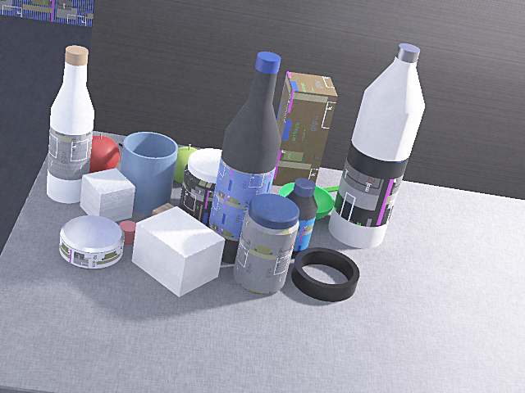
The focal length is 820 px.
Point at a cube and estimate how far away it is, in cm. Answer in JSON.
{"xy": [107, 195], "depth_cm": 116.1}
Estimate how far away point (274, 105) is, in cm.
176.5
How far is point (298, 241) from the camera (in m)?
1.19
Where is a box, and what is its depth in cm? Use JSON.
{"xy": [177, 250], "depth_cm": 105.5}
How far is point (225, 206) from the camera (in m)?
1.12
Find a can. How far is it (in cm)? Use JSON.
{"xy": [91, 242], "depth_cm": 108.7}
